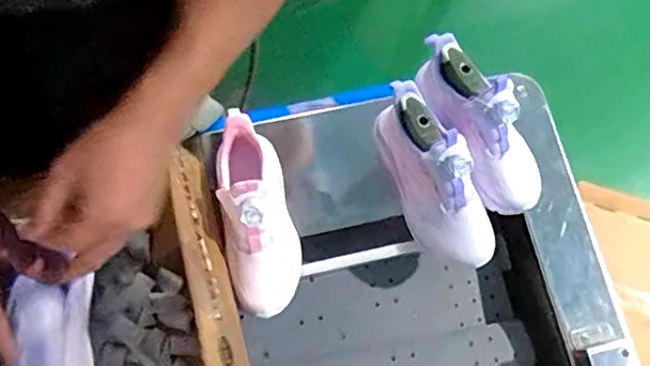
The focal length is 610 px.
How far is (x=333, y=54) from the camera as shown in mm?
1732

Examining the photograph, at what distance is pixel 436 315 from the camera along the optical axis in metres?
0.79

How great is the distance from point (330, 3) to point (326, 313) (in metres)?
1.19

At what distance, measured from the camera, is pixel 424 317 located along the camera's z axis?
0.78 m

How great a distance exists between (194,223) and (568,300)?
45.3cm

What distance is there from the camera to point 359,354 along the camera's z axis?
76.2 cm

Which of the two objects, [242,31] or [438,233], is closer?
[242,31]

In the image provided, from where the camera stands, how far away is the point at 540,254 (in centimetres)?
75.7

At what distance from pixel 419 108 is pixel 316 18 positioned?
1130 millimetres

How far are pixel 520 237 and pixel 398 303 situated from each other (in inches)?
6.94

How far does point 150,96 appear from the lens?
18.18 inches

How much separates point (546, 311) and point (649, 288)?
85.3 cm

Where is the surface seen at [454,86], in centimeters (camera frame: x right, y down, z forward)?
(15.3, -11.4, 71.8)

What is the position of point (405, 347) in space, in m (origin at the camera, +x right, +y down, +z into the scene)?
(0.102, 0.207, 0.768)

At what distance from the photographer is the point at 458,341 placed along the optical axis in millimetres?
772

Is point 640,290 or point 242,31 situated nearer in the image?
point 242,31

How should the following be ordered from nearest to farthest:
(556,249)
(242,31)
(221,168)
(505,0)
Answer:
(242,31)
(221,168)
(556,249)
(505,0)

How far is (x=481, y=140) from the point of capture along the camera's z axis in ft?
2.33

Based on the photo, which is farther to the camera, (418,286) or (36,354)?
(418,286)

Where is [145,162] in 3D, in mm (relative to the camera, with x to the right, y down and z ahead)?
(-135, -16, 458)

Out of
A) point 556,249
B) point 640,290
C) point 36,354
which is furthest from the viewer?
point 640,290

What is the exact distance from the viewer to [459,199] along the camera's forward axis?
0.69m

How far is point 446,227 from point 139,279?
35.8cm
